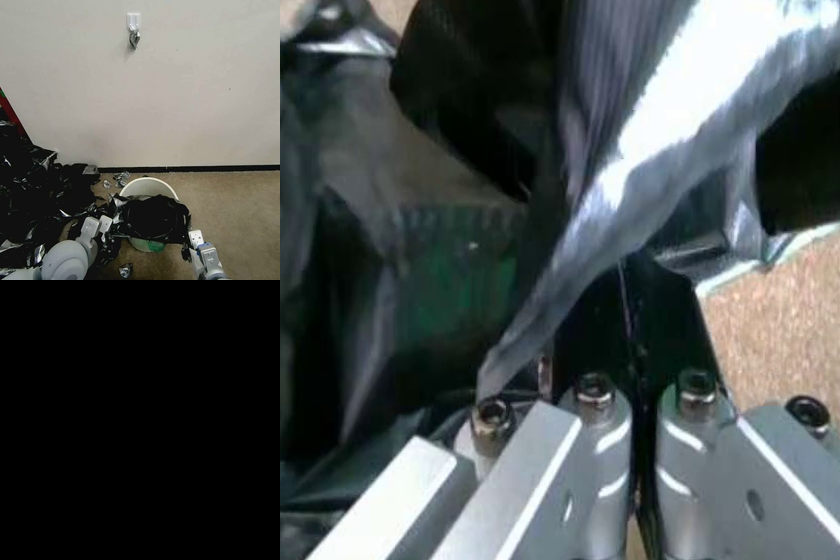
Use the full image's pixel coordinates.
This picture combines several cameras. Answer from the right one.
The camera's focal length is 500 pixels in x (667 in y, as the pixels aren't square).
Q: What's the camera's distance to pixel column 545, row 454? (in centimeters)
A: about 8.5 cm
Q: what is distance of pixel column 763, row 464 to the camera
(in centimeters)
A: about 8.0 cm
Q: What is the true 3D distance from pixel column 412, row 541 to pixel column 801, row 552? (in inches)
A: about 2.3 in
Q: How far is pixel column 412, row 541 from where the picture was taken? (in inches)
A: about 3.1 in
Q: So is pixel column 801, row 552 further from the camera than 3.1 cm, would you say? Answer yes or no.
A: yes
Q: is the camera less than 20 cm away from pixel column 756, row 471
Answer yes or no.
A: yes
